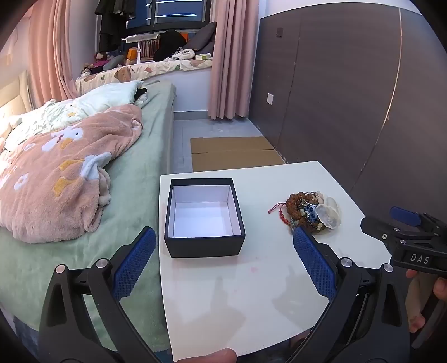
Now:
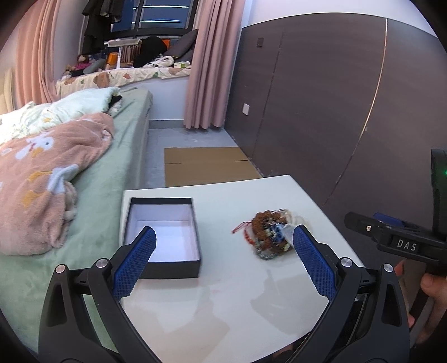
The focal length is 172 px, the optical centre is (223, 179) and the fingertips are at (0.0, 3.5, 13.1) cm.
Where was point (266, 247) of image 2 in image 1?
[300, 226]
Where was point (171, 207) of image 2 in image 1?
[210, 188]
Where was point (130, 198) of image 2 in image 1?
[171, 180]
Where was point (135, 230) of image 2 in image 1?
[173, 212]
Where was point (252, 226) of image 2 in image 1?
[287, 207]
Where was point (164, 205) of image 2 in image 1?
[204, 186]
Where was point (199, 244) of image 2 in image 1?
[240, 220]
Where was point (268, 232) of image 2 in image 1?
[302, 212]
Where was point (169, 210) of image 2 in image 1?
[209, 191]
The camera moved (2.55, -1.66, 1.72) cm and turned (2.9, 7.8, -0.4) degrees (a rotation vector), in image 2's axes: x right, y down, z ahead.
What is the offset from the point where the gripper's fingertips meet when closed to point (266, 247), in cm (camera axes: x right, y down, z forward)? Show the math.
Match in image 1: (300, 226)
Lens distortion: significant, but it mostly cancels in the depth
Corrected for the turn = (300, 226) rotated by (-2.9, -7.8, 0.4) degrees = (274, 233)
Shift in y = 233 − 247 = -14 px
Pixels from centre = 233 − 179 = 54 px
Depth = (focal length × move down − pixels from centre × move ahead) / shift = (172 × (-1.66) − 54 × 1.72) / (-14) = (-285.52 − 92.88) / (-14) = -378.4 / (-14) = 27.0 cm
Right of the camera ≈ 7.3 cm
Down from the camera ≈ 11.7 cm
From the fingertips = (right, down, depth) − fingertips = (7.3, 11.7, 27.0) − (0.0, 3.5, 13.1) = (7.3, 8.2, 13.9) cm
Would the fingertips close on that exact spot? no
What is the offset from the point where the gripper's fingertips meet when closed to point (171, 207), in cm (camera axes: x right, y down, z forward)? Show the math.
Match in image 1: (210, 188)
Lens distortion: too large to triangulate
Depth ≈ 27.9 cm
Right of the camera ≈ -8.9 cm
Down from the camera ≈ 4.8 cm
From the fingertips = (right, down, depth) − fingertips = (-8.9, 4.8, 27.9) − (0.0, 3.5, 13.1) = (-8.9, 1.3, 14.8) cm
Would the fingertips close on that exact spot? no
